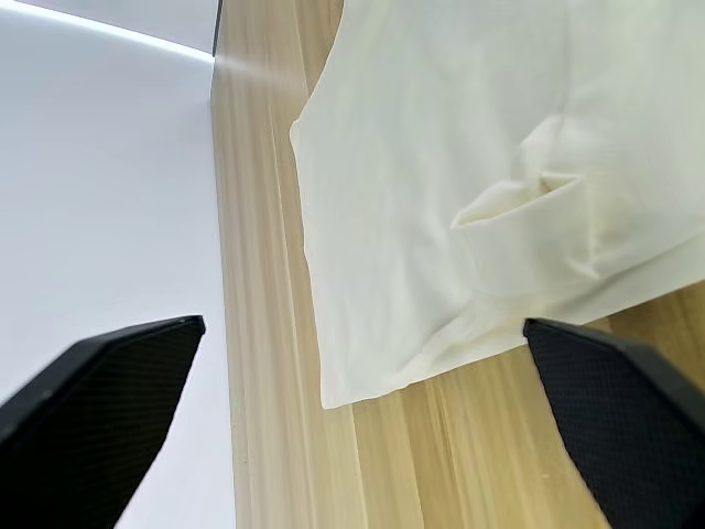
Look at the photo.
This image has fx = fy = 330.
true distance point (283, 216) to point (674, 191) = 38 centimeters.
point (375, 186) distance from viewpoint = 25 centimeters.
farther of point (283, 216) and point (567, 114) = Point (283, 216).
range to point (553, 99) = 14 centimeters.
point (674, 191) distance to camera = 11 centimeters.
d(point (553, 99), point (129, 395)) = 18 centimeters.
farther item, point (129, 395) vs point (364, 447) = Point (364, 447).
